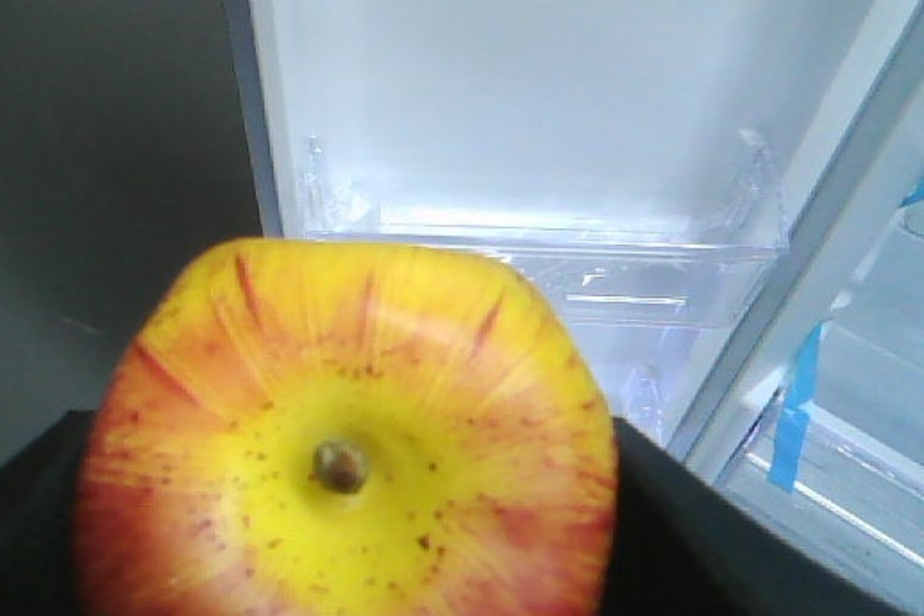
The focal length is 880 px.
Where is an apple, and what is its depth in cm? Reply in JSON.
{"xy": [349, 474], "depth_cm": 9.5}
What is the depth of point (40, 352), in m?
1.335
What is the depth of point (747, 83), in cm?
52.0
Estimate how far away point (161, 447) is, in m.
0.093
